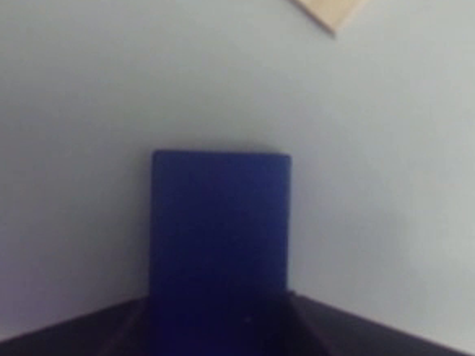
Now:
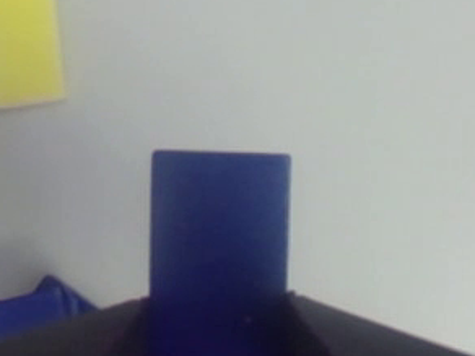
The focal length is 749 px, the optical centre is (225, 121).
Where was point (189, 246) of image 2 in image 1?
moved
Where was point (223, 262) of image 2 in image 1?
moved
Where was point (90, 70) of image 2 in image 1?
out of view
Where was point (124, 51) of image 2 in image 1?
out of view
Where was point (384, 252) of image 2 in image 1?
out of view
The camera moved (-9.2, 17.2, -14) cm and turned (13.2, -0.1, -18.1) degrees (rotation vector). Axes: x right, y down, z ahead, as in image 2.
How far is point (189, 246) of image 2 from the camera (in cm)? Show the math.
In image 1: it moved, so can't triangulate
Depth ≈ 12.9 cm
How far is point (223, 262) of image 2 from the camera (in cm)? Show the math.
In image 1: it moved, so can't triangulate
Depth ≈ 12.9 cm
